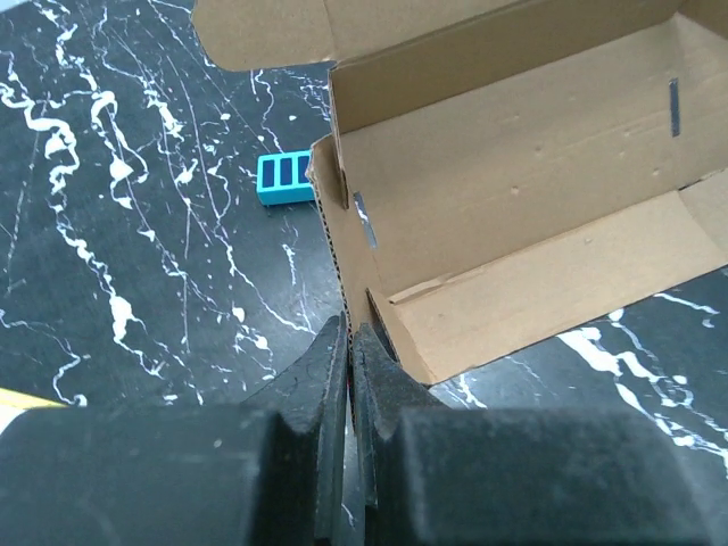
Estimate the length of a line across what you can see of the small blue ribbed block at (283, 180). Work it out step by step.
Real size ≈ 3.1 cm
Opposite edges: (281, 154), (286, 203)
Apparent size = √((286 - 281)² + (203 - 154)²) = 49 px
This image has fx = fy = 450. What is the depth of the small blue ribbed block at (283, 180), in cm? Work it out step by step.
Depth = focal length × real size / apparent size = 450 × 3.1 / 49 = 28.5 cm
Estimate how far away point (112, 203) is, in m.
0.287
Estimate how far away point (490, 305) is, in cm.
23.0
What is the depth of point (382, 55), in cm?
16.2
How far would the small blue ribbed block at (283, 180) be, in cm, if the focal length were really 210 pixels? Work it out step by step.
Depth = focal length × real size / apparent size = 210 × 3.1 / 49 = 13.3 cm
